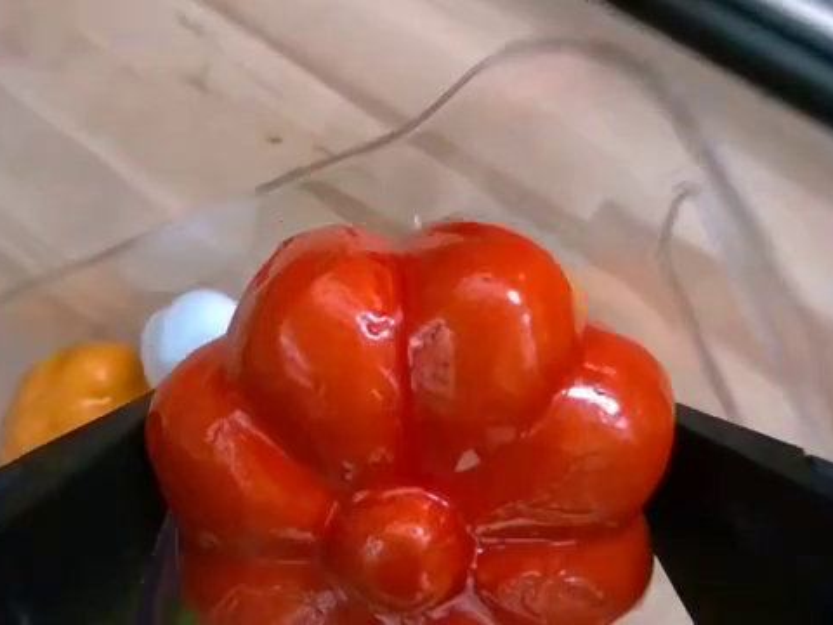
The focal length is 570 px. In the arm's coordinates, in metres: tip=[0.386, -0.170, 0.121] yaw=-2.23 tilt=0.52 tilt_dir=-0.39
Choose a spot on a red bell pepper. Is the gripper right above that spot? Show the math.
Red bell pepper: pixel (408, 400)
Where the gripper would land: (402, 411)
Error right in the image ~ 0.003 m
Error up in the image ~ 0.002 m
Image right, in the arm's axes = (cos(yaw), sin(yaw)) = (cos(-2.23), sin(-2.23)) = (-0.612, -0.790)
Image up, in the arm's axes = (-sin(yaw), cos(yaw)) = (0.790, -0.612)
Move = error right * image right + error up * image up = 0.003 * (-0.612, -0.790) + 0.002 * (0.790, -0.612) = (0.000, -0.004) m
Target = tip + move = (0.386, -0.170) + (0.000, -0.004) = (0.386, -0.174) m
Length of the move = sqrt(0.000**2 + (-0.004)**2) = 0.004 m
Lined up (within 0.02 m)? 0.004 < 0.02, so yes
